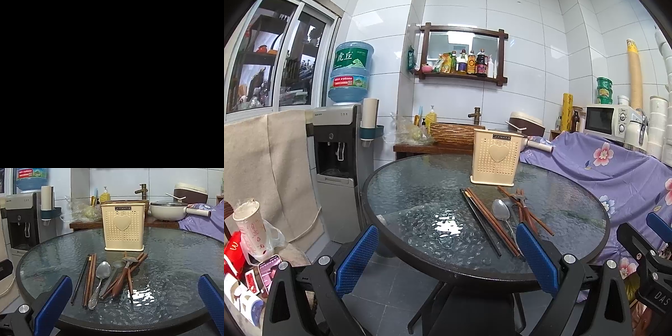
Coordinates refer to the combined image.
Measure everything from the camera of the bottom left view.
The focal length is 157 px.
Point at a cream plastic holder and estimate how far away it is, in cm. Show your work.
Location: (123, 226)
Edge pixels: (103, 227), (143, 227)
Size in pixels = 143 - 103 = 40 px
Actual size: about 13.3 cm
Depth = focal length * actual size / size in pixels = 157 * 13.3 / 40 = 52.2 cm
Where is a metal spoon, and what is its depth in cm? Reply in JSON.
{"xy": [100, 278], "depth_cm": 33.4}
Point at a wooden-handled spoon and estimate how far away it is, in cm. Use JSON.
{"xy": [123, 277], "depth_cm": 32.3}
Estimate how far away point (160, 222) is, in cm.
106.9
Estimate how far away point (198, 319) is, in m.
0.205
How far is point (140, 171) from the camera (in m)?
1.422
